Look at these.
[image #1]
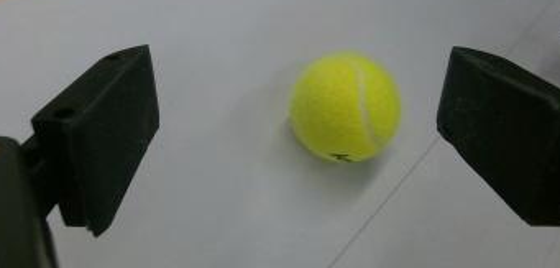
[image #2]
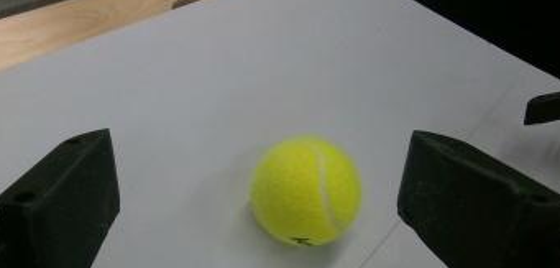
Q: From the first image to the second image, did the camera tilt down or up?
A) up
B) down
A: A
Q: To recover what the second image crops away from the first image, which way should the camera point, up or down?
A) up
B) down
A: B
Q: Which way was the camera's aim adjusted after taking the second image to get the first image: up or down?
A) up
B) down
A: B
